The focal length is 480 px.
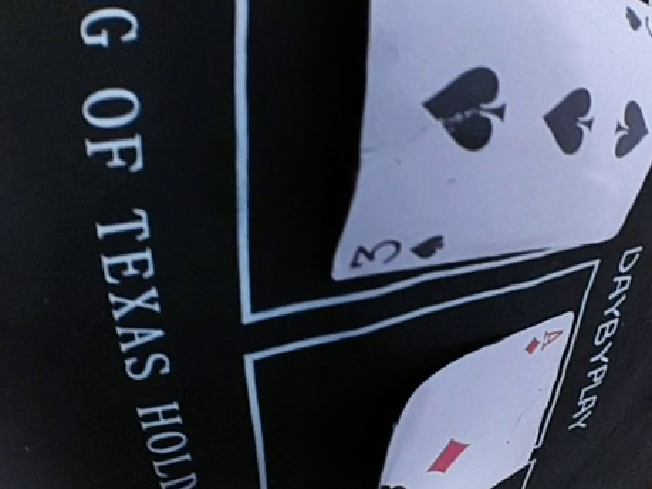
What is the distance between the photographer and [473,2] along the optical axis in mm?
66

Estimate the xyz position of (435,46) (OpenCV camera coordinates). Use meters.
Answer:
(0.016, -0.029, 0.066)

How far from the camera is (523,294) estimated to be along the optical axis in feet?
0.337

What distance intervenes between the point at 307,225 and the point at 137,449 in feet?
0.159

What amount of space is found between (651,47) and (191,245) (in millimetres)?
103

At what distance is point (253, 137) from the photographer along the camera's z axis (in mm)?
63

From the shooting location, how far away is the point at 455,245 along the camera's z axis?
0.084 metres

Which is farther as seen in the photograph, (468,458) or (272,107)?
(468,458)

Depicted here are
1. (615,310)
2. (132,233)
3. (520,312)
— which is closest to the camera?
(132,233)

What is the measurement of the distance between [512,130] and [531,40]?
0.016 metres

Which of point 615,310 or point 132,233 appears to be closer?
point 132,233

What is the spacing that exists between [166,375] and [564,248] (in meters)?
0.088

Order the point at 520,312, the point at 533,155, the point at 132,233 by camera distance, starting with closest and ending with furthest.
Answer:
the point at 132,233
the point at 533,155
the point at 520,312

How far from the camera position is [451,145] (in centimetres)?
7.2

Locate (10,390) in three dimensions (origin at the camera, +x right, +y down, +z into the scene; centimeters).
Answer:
(-4.8, 2.1, 6.0)

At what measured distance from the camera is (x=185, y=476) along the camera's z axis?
81 millimetres

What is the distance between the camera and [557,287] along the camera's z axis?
0.108 m

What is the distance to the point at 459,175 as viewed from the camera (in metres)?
0.077

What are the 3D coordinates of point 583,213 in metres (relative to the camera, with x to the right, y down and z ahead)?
(0.057, -0.007, 0.097)

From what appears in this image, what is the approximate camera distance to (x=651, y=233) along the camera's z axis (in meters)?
0.120

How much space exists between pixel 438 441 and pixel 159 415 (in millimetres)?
67

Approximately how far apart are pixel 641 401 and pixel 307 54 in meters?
0.196

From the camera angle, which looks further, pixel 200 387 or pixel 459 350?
pixel 459 350
